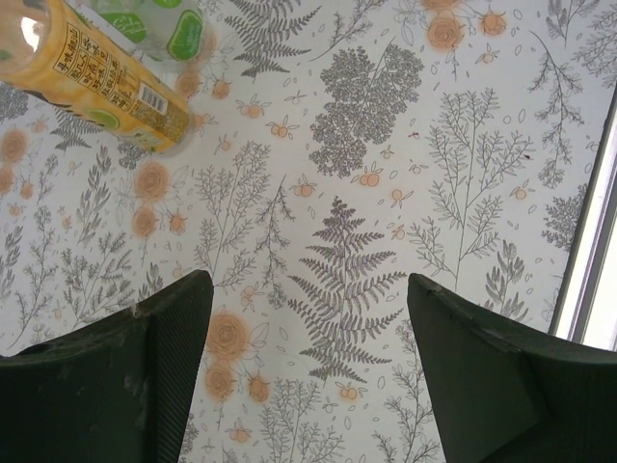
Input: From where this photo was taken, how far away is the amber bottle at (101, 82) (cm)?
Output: 26.0 cm
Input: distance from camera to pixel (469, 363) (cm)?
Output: 9.4 cm
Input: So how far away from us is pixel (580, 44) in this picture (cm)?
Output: 29.8 cm
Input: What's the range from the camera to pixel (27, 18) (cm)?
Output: 21.1 cm
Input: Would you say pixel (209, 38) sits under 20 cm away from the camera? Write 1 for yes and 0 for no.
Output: 0
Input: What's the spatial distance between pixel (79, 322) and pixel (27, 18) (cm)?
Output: 29.2 cm
